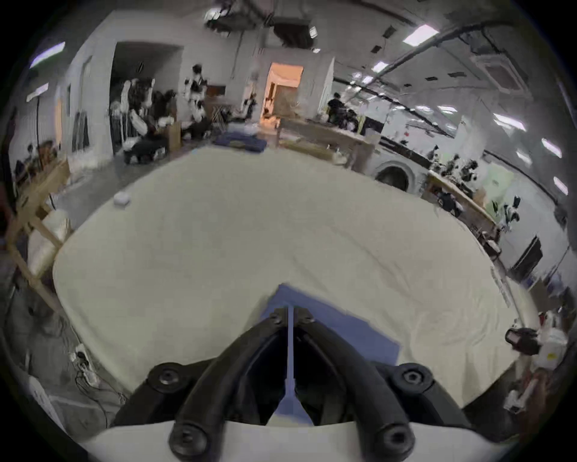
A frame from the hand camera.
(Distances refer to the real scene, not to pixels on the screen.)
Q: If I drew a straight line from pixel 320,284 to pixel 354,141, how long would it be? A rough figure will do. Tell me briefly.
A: Just about 1400 millimeters.
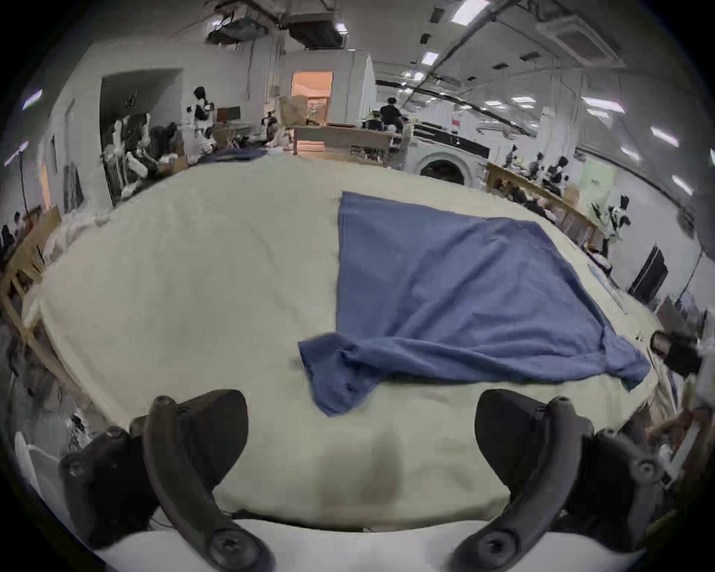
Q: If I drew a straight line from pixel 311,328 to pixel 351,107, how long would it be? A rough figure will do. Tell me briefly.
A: Just about 6416 millimeters.
